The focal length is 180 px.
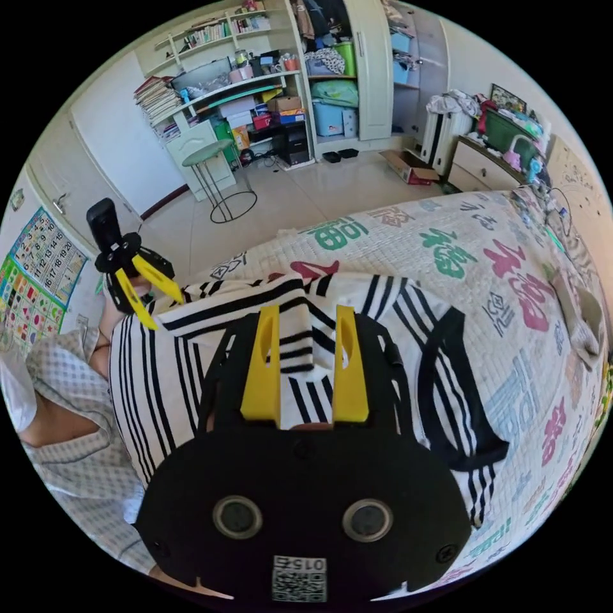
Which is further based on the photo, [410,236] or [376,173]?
[376,173]

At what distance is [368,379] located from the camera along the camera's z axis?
7.0 centimetres

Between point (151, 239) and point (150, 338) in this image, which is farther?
point (151, 239)

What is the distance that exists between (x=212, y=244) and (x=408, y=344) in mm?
1094

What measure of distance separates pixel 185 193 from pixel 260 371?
2256 mm

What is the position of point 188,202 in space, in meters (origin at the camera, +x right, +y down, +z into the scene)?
(-1.100, -1.018, 1.301)

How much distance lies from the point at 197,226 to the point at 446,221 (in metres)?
1.38

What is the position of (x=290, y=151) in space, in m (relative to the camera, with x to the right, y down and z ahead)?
(-0.120, -1.245, 1.086)

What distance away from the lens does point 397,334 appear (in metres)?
0.17

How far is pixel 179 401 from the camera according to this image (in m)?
0.18

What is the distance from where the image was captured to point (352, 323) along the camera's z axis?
3.80 inches

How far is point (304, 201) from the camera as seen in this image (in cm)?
97.7

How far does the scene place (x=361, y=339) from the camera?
0.09m

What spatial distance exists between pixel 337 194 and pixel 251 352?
3.873ft

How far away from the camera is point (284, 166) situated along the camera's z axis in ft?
3.99

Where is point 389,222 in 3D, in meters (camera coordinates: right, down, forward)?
(0.140, -0.146, 0.259)

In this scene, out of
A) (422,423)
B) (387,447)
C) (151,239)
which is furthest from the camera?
(151,239)

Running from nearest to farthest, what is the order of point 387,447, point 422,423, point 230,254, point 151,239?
point 387,447 < point 422,423 < point 230,254 < point 151,239

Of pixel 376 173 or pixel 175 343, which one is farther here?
pixel 376 173

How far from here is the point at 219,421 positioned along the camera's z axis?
2.17 inches

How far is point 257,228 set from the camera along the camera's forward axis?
3.044ft

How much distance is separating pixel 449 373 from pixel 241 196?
1472 millimetres
